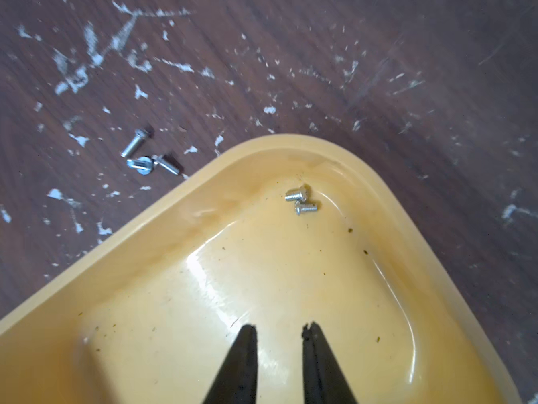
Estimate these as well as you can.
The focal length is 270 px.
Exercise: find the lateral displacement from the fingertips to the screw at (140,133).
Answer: The horizontal offset in the image from the tool tip to the screw at (140,133) is 93 mm to the left.
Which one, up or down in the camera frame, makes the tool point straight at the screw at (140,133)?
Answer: To line up on the screw at (140,133), the camera view shows the gripper should go up.
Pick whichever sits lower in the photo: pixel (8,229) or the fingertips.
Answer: In the photo, the fingertips appear lower than pixel (8,229).
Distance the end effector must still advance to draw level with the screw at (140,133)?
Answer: The gripper's remaining advance to be level with the screw at (140,133) is 118 mm.
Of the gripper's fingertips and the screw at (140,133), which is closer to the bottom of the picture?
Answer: The gripper's fingertips are nearer the bottom of the picture than the screw at (140,133).
